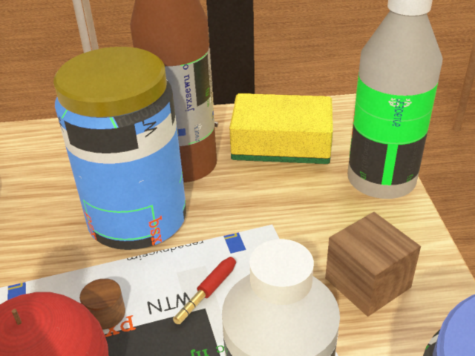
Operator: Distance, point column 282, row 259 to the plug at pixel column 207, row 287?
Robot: about 14.5 cm
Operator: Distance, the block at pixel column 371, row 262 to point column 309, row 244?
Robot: about 8.1 cm
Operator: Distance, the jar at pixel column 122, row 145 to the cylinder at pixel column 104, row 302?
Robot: about 10.4 cm
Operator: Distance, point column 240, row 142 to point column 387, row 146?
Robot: about 13.4 cm
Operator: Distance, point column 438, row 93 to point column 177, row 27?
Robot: about 190.3 cm
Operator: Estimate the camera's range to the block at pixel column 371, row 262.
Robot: about 37.8 cm
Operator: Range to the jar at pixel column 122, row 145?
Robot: about 38.5 cm
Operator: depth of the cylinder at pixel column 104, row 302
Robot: about 38.5 cm
